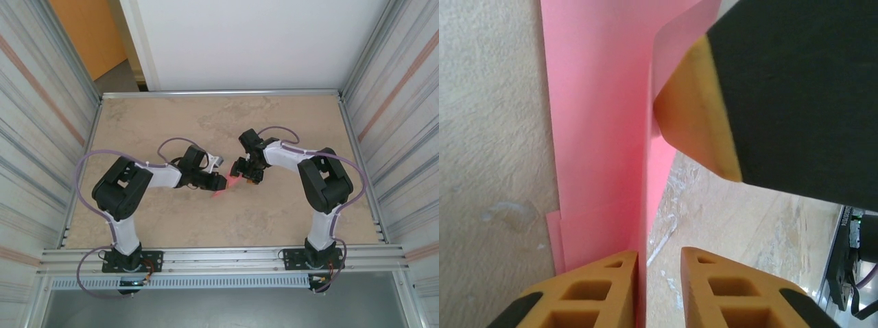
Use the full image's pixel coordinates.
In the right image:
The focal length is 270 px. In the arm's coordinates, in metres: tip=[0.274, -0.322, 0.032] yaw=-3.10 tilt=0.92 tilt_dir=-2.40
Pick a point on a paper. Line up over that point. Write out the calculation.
Paper: at (597, 136)
Spot straight below the gripper: (628, 251)
Gap right in the picture ≈ -0.016 m
Gap up in the picture ≈ 0.044 m
Picture right, in the arm's axes = (cos(yaw), sin(yaw)) = (cos(-3.10), sin(-3.10)) = (-0.999, -0.042)
Picture up, in the arm's axes = (-sin(yaw), cos(yaw)) = (0.042, -0.999)
Move = gap right * picture right + gap up * picture up = -0.016 * (-0.999, -0.042) + 0.044 * (0.042, -0.999) = (0.018, -0.043) m
Target = tip + move = (0.274, -0.322) + (0.018, -0.043) = (0.292, -0.365) m
Length of the move = sqrt(0.018^2 + (-0.043)^2) = 0.047 m
Lined up to begin with (within 0.02 m)? 0.047 >= 0.02, so no
